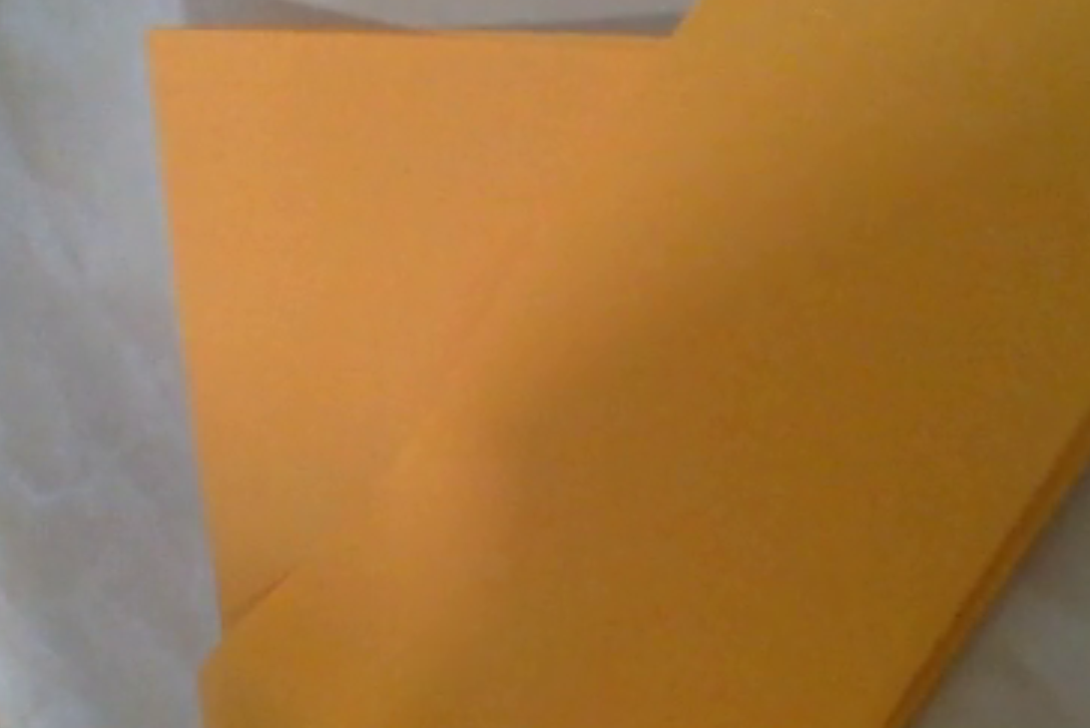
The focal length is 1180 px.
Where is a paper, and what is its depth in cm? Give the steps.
Pixel: (824, 316)
Edges: (533, 232), (1008, 566)
Size in the image = √((1008 - 533)² + (566 - 232)²) = 581 px
Physical size ≈ 3.4 cm
Distance = focal length × physical size / size in the image = 1180 × 3.4 / 581 = 6.9 cm
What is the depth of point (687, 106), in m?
0.065
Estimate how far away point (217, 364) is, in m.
0.104
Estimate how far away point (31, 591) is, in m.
0.153
